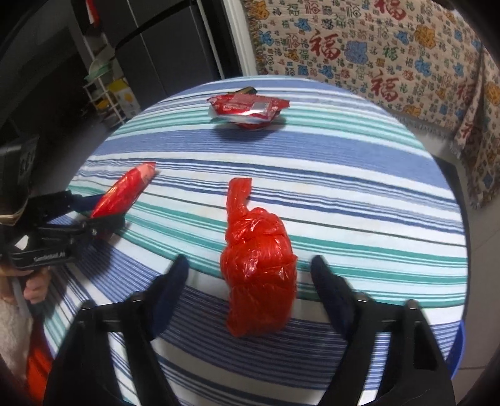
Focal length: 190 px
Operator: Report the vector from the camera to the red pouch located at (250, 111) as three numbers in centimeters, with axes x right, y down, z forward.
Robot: 0.2, -9.9, 18.6
